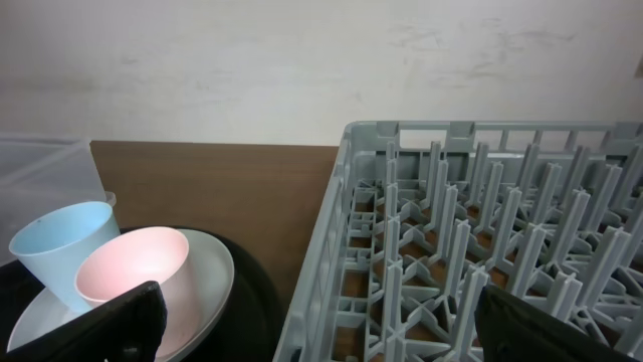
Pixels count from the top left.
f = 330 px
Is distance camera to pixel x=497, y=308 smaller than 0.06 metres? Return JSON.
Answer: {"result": false}
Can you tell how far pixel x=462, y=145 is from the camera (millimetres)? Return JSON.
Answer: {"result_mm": 435}
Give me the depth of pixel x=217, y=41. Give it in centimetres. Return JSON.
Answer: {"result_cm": 59.4}
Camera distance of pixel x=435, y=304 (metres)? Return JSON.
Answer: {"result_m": 0.280}
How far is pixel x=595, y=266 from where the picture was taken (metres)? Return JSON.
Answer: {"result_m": 0.250}
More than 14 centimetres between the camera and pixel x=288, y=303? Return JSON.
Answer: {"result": true}
